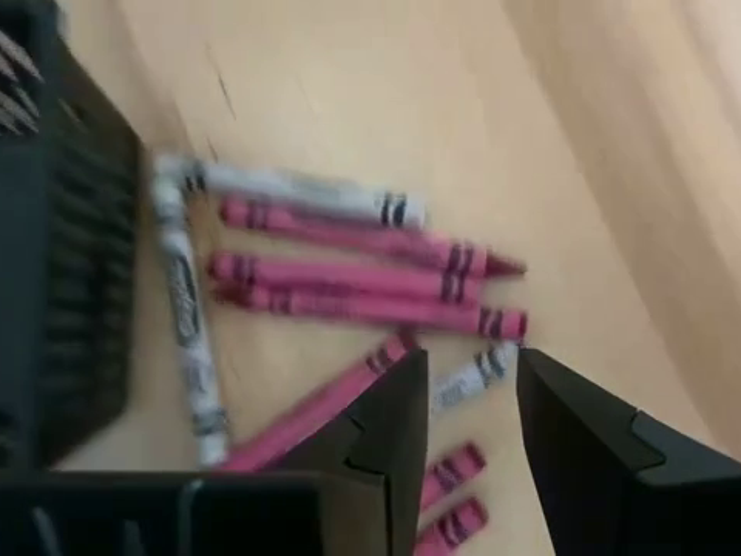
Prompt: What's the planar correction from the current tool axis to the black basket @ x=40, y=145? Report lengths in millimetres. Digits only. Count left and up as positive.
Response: (93, 46)

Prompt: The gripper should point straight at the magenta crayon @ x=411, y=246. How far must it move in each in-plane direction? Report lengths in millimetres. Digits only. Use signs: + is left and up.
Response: (17, 14)

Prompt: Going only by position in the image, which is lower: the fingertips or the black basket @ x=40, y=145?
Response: the fingertips

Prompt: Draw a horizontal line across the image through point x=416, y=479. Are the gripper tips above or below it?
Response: above

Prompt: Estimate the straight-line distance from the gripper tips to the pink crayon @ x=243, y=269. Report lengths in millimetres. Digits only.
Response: 81

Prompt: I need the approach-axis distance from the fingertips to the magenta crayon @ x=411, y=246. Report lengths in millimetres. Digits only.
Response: 46

